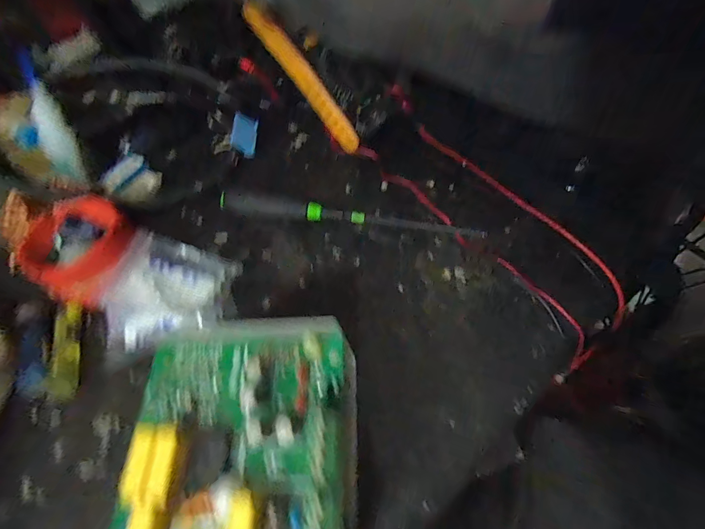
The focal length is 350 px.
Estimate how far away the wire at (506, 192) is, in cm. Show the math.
Opposite edges: (394, 82), (581, 365)
Real span ≈ 29.4 cm
Apparent span = sqrt((581 - 394)^2 + (365 - 82)^2) = 339 px
Depth = focal length * real span / apparent span = 350 * 29.4 / 339 = 30.4 cm
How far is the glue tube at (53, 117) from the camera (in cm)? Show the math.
Opposite edges: (17, 53), (86, 186)
Real span ≈ 14.5 cm
Apparent span = sqrt((86 - 17)^2 + (186 - 53)^2) = 150 px
Depth = focal length * real span / apparent span = 350 * 14.5 / 150 = 33.8 cm
